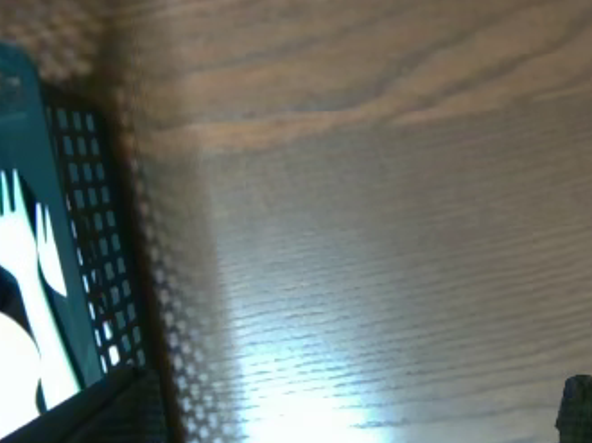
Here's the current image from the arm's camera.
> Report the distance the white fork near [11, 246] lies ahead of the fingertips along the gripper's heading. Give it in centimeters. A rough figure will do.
19 cm in the pointing direction.
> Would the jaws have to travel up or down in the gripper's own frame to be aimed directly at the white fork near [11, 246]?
It's down.
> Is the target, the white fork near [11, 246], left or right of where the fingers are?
Left, I think.
